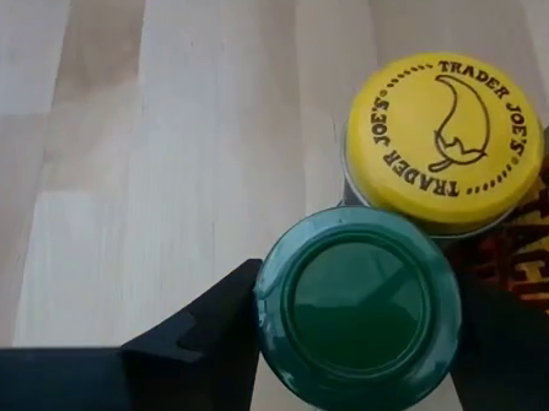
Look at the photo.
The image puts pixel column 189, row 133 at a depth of 221 mm.
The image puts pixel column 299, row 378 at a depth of 79 mm.
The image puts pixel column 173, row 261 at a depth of 198 mm.
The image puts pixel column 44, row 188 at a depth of 216 mm.
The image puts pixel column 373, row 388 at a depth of 76 mm.
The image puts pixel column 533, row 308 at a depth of 72 mm.
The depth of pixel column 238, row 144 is 217 mm.
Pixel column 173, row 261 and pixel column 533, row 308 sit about 160 mm from each other.
